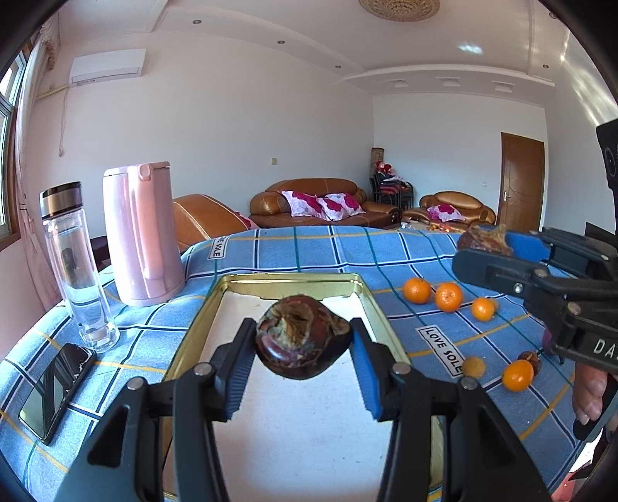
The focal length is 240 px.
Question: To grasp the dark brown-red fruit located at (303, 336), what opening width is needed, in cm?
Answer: 3.9 cm, roughly.

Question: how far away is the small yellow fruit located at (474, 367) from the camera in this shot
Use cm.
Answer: About 18.0 cm from the camera.

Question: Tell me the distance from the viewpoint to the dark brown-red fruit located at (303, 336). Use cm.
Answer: Maybe 9.6 cm.

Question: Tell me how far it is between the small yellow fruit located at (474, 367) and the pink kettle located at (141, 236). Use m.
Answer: Estimated: 0.421 m.

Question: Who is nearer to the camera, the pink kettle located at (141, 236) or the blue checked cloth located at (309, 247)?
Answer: Closer: the pink kettle

